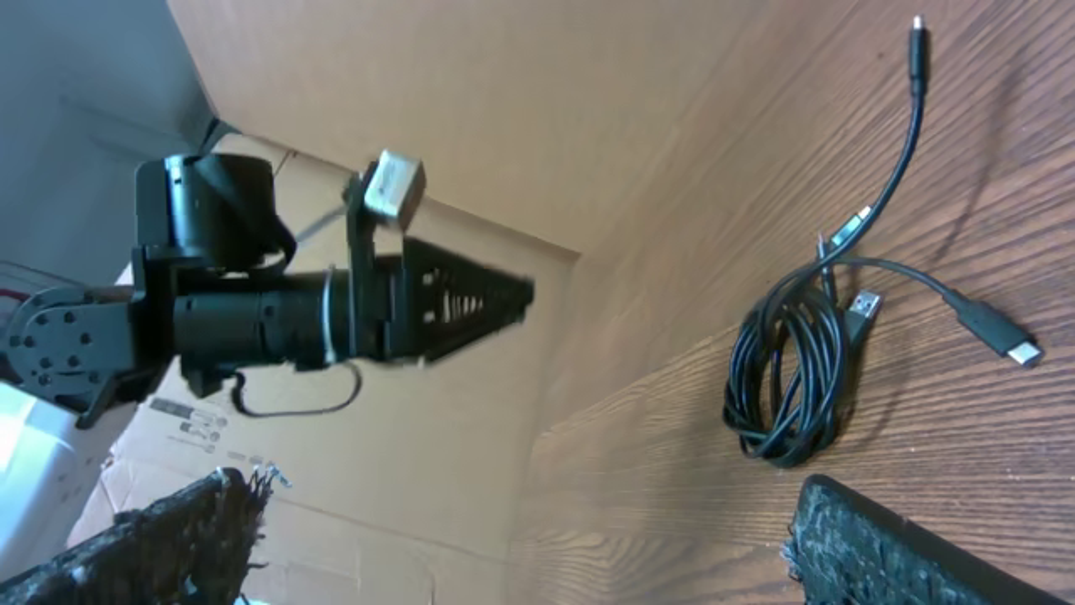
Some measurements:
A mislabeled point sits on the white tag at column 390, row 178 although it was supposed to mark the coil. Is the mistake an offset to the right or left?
Left.
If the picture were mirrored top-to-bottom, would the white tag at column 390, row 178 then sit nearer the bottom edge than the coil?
Yes.
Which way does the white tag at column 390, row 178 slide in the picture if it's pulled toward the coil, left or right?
Right.
